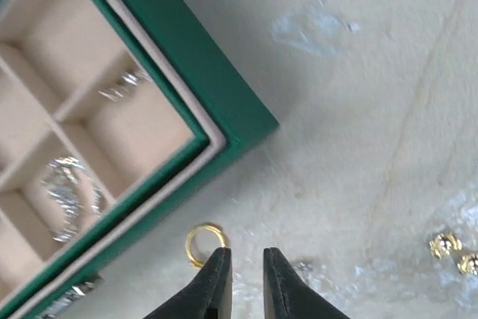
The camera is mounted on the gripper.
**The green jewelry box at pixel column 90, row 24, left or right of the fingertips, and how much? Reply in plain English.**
6.0 centimetres left, roughly.

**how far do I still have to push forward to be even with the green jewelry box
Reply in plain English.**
Approximately 8.2 centimetres.

